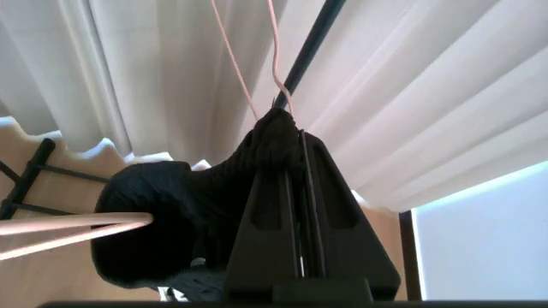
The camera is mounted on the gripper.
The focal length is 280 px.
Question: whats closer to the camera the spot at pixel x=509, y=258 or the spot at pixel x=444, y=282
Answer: The closer one is the spot at pixel x=509, y=258.

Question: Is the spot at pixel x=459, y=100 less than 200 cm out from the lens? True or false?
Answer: True.

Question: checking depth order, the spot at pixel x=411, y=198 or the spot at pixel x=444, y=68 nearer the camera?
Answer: The spot at pixel x=444, y=68 sits closer.

